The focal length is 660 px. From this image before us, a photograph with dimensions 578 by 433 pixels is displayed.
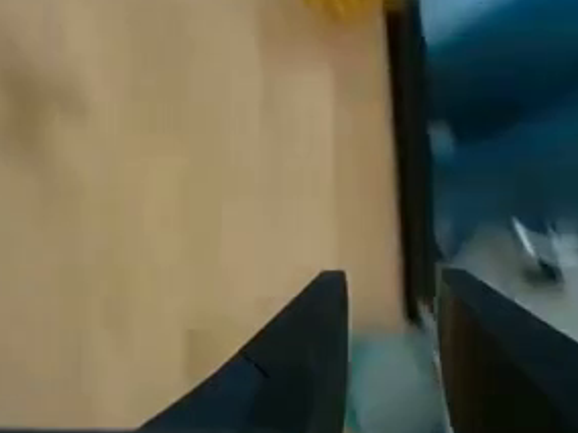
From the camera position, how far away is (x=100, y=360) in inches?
11.98

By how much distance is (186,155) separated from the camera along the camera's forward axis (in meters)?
0.338

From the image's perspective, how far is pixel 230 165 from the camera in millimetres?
352

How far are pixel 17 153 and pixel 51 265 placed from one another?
0.051m

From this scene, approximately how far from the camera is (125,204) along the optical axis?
31.8 cm

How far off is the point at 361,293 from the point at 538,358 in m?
0.321

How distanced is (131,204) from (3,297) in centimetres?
6.9

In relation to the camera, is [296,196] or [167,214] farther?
[296,196]

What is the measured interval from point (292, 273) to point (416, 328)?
0.312ft

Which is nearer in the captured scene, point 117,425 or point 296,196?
point 117,425

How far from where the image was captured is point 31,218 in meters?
0.294

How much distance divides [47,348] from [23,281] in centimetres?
3.1

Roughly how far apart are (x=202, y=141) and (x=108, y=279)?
8.5 cm

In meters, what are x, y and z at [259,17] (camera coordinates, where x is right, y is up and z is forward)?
(-0.017, 0.114, 0.371)

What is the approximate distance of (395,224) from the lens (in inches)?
16.23

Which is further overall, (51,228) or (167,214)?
(167,214)

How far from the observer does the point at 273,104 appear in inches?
14.60

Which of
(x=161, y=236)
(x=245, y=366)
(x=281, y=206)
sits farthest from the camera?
(x=281, y=206)

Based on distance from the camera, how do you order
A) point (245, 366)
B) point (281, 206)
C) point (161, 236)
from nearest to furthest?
point (245, 366) < point (161, 236) < point (281, 206)

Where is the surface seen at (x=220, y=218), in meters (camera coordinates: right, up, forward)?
(-0.035, -0.001, 0.345)

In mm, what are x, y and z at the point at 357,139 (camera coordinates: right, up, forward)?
(42, 48, 402)

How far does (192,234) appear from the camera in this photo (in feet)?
1.099

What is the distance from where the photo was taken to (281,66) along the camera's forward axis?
0.376 meters
